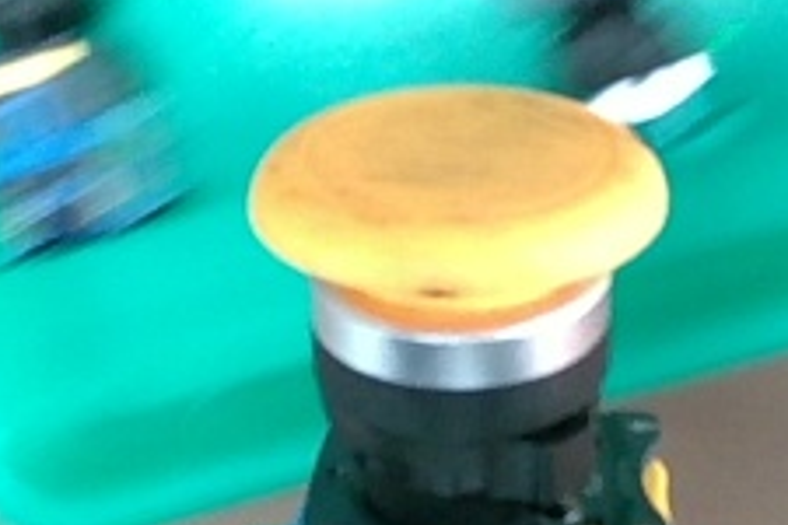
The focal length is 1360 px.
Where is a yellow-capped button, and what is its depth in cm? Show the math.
Pixel: (453, 204)
Opposite edges: (250, 208), (667, 208)
Span in the image = 667 − 250 = 417 px
Actual span ≈ 4.1 cm
Depth = focal length × actual span ÷ span in the image = 1360 × 4.1 ÷ 417 = 13.4 cm
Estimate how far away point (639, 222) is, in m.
0.13
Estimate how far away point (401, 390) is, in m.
0.13
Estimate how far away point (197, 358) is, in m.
0.31
